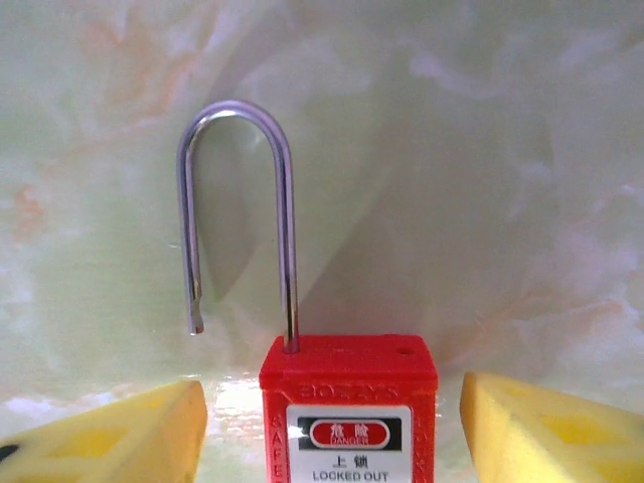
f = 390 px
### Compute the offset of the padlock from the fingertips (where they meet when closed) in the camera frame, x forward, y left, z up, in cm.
(-0.8, -0.4, 0.2)

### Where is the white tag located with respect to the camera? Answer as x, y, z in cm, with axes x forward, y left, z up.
(8.6, -0.3, -4.5)

